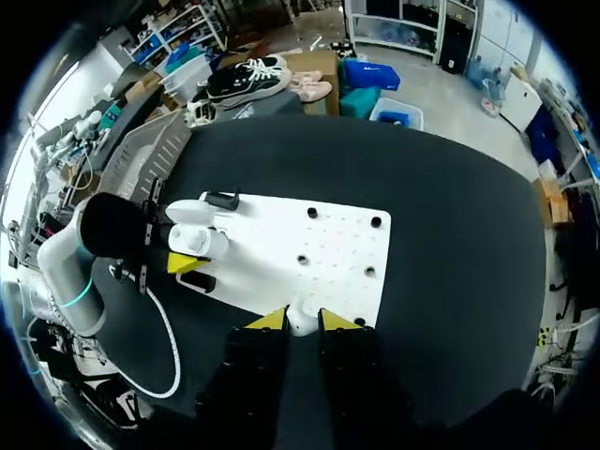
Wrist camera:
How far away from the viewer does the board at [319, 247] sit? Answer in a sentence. From the lens, the board at [319, 247] is about 24.1 centimetres away.
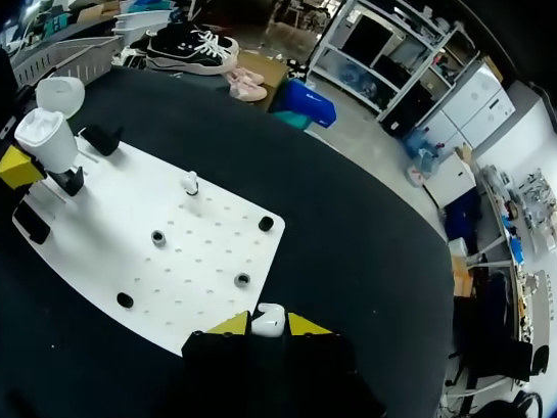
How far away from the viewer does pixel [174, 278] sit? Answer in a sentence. From the lens, pixel [174, 278] is about 15.5 centimetres away.
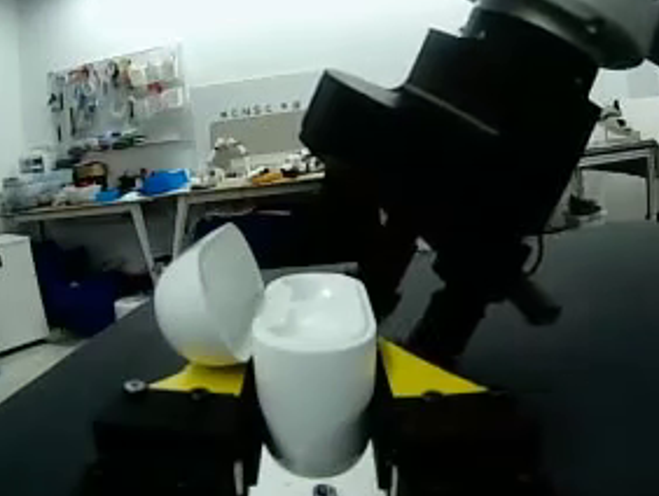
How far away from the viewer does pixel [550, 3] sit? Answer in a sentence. From the lens, pixel [550, 3] is about 14.7 centimetres away.
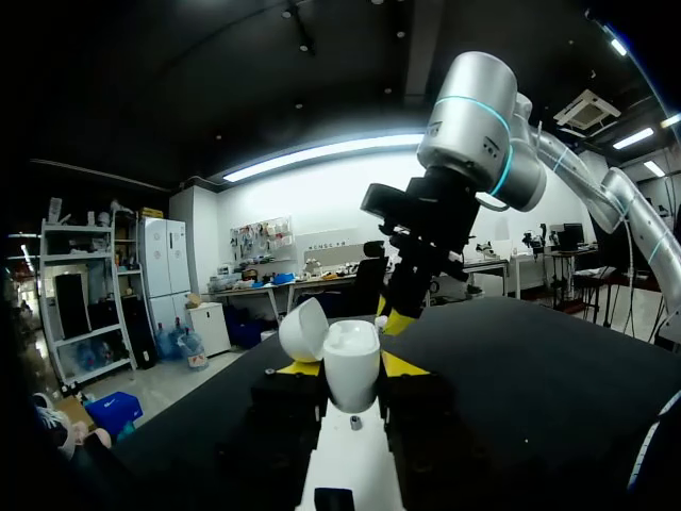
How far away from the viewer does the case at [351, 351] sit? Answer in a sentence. From the lens, the case at [351, 351] is about 9.2 centimetres away.
